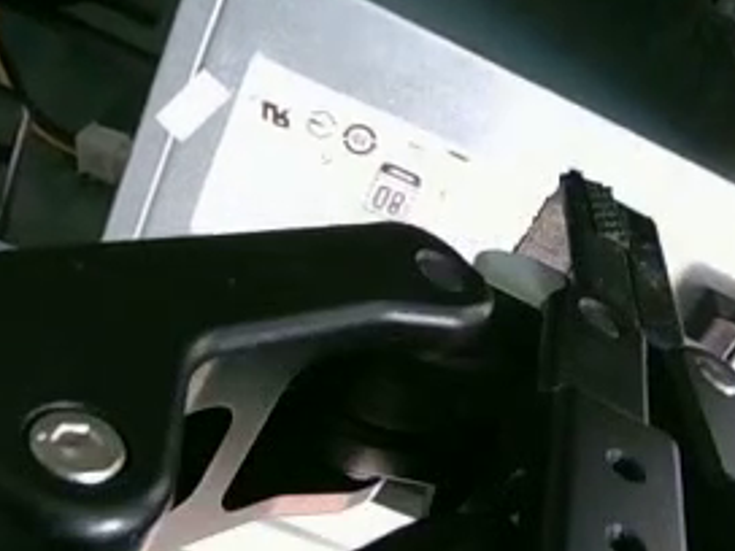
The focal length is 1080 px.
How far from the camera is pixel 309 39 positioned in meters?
0.208

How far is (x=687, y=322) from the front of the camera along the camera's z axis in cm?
22.2

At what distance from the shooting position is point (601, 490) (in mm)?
87

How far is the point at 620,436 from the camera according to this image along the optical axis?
0.096 m

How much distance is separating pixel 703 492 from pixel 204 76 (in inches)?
5.60

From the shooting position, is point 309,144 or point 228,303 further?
point 309,144

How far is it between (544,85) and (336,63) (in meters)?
0.040

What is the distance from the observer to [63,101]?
33.8 centimetres

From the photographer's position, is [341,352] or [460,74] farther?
[460,74]

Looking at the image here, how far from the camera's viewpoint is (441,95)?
209mm

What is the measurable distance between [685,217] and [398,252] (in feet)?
0.378

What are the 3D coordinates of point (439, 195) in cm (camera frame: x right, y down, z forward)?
(1.5, -1.6, 22.0)

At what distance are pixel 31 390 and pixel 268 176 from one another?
146 millimetres

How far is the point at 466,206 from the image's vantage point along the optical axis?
22.0 centimetres

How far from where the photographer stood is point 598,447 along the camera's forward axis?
93 mm

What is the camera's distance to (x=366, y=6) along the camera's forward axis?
20.3 centimetres

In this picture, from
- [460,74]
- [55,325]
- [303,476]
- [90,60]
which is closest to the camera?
[55,325]

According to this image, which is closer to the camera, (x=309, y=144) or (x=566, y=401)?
(x=566, y=401)

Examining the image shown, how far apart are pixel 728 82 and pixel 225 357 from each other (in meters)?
0.212

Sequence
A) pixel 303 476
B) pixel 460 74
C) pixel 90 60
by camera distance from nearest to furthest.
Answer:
pixel 303 476 → pixel 460 74 → pixel 90 60

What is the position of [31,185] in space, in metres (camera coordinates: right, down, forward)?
(-0.080, -0.022, 0.272)

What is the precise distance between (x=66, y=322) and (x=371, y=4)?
12.9 cm

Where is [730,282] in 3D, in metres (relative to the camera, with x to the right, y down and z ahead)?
(0.077, 0.001, 0.218)
